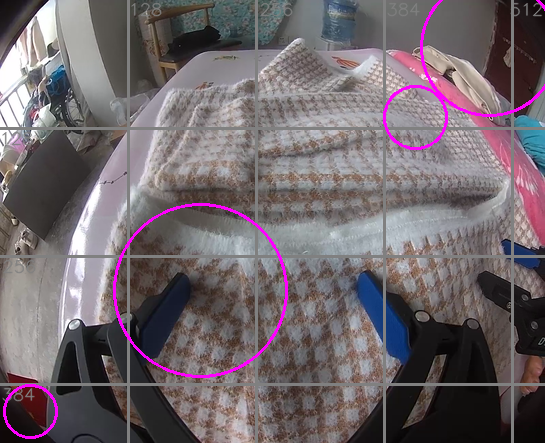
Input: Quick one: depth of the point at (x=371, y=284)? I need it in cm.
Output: 9.0 cm
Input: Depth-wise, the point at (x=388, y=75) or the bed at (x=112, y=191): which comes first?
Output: the bed at (x=112, y=191)
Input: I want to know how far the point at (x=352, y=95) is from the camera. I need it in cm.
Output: 18.6 cm
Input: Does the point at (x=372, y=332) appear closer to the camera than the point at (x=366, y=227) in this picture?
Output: yes
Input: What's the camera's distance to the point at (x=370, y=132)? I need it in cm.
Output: 14.6 cm
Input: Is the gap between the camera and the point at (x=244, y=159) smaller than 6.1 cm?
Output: no
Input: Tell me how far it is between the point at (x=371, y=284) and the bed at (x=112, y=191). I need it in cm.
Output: 23.8 cm
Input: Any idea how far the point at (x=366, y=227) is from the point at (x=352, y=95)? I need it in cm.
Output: 15.8 cm
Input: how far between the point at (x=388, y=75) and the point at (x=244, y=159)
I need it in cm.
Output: 32.8 cm
